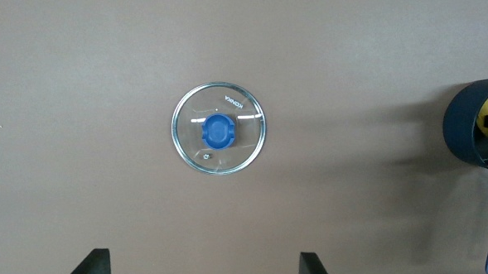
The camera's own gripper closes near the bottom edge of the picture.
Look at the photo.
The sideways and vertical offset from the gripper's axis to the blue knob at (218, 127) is 2 millimeters left and 66 millimeters up.
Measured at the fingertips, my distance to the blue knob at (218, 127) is 390 millimeters.
